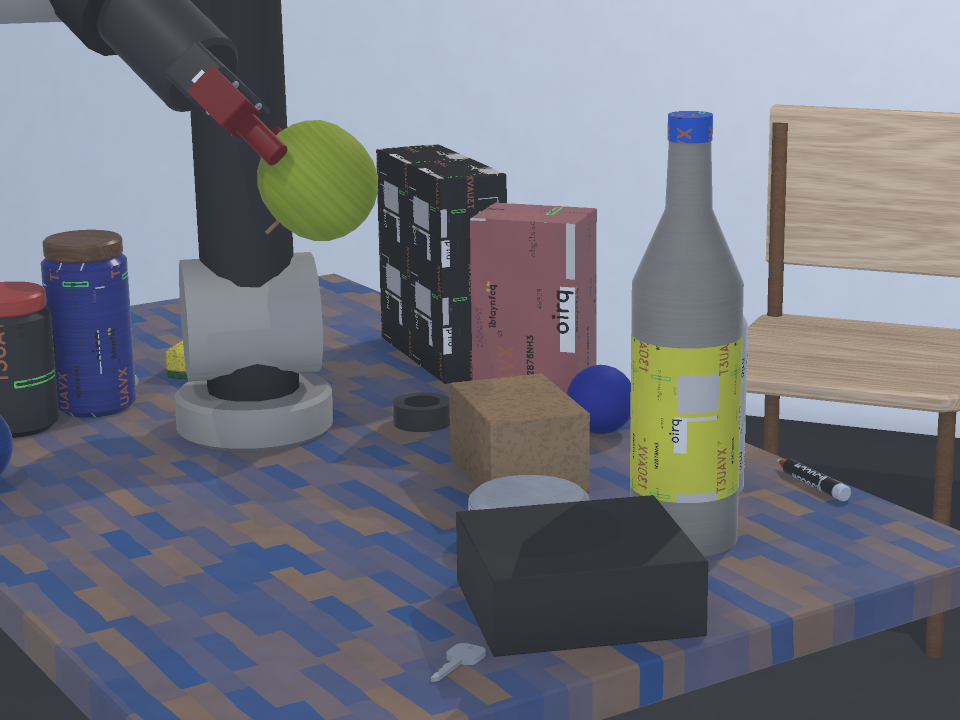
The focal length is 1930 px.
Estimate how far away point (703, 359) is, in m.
1.29
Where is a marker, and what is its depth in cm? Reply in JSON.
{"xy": [816, 479], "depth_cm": 145.0}
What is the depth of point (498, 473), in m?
1.43
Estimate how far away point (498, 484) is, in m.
1.38
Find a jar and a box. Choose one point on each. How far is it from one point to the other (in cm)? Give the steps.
Jar: at (90, 321), depth: about 162.1 cm
Box: at (533, 291), depth: about 161.0 cm
Difference across the image: about 37.3 cm
Depth difference = 162.1 - 161.0 = 1.1 cm
Total distance = sqrt(difference across the image^2 + depth difference^2) = sqrt(37.3^2 + 1.1^2) = 37.3 cm
